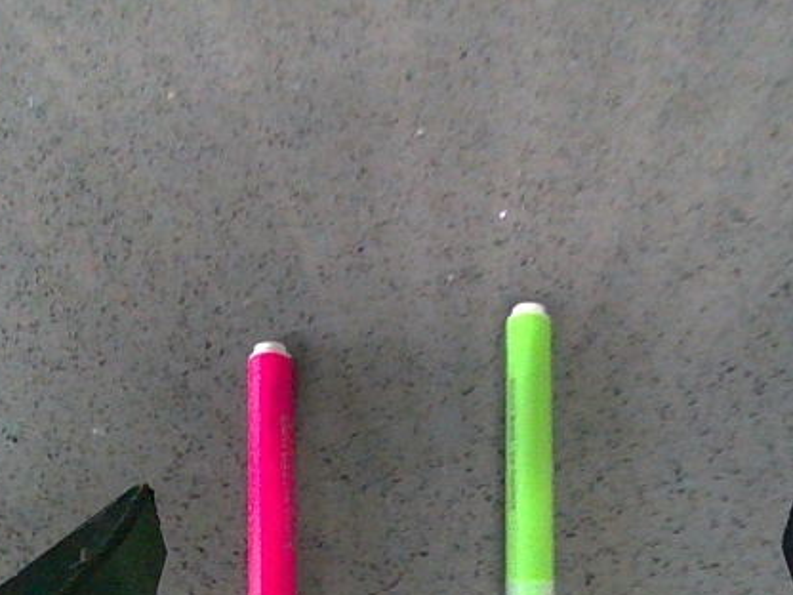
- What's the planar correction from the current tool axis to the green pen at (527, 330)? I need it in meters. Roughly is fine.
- right by 0.04 meters and down by 0.06 meters
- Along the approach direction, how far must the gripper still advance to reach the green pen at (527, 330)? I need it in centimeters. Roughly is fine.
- 16 centimeters
